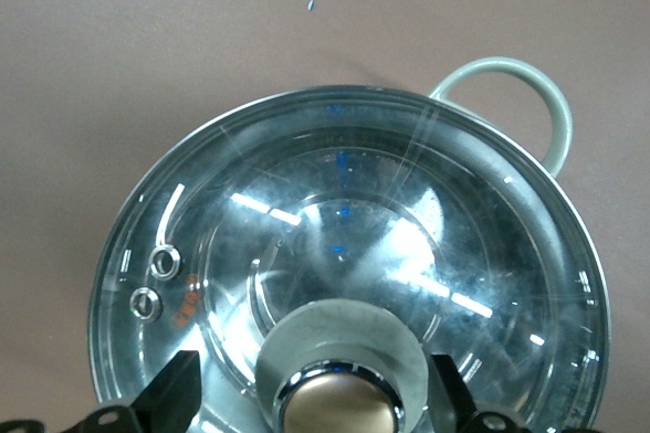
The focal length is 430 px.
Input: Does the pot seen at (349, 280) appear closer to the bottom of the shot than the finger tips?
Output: No.
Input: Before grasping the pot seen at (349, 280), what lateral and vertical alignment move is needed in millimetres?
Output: The move is 14mm to the right and 26mm up.
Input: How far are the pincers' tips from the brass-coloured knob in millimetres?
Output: About 27mm from the brass-coloured knob.
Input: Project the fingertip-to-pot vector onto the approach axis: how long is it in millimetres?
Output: About 55mm, forward only.
